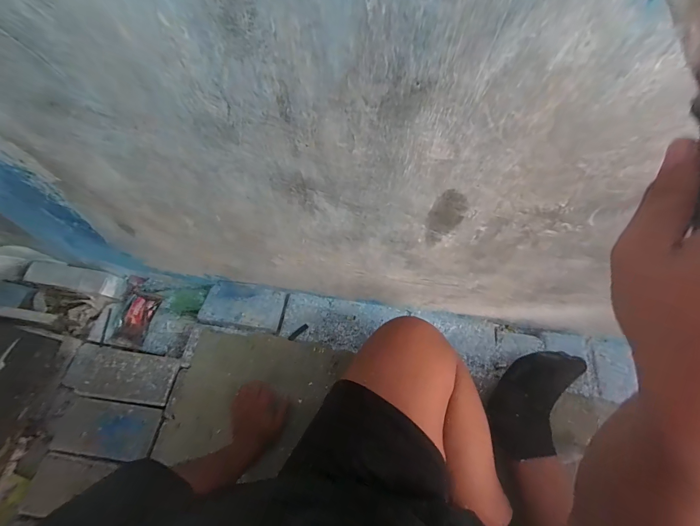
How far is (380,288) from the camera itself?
722 millimetres

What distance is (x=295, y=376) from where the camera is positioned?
716 millimetres

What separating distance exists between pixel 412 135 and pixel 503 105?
0.305 feet

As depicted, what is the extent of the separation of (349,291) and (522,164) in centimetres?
49.6

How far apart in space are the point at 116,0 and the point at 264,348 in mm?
647

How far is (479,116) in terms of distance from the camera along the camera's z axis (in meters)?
0.317

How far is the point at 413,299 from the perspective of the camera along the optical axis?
758 millimetres

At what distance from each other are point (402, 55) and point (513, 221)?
28.3 centimetres

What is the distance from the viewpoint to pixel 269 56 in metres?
0.298

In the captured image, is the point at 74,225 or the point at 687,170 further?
the point at 74,225

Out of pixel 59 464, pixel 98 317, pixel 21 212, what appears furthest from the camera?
pixel 98 317

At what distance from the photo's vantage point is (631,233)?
0.167 m

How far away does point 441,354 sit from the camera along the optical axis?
1.864ft

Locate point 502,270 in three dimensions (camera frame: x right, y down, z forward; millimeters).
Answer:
(281, 14, 571)

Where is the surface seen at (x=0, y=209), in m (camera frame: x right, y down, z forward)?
(-0.788, -0.121, 0.699)

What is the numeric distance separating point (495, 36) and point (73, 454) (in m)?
0.989

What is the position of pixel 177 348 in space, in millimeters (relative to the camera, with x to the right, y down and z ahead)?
(-449, 223, 806)

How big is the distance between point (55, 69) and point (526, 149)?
21.19 inches

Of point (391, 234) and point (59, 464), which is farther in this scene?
point (59, 464)

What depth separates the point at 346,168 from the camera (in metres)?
0.412

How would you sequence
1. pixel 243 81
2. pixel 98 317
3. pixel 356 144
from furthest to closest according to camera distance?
pixel 98 317 → pixel 356 144 → pixel 243 81

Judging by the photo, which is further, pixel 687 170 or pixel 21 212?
pixel 21 212

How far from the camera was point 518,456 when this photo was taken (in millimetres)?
606
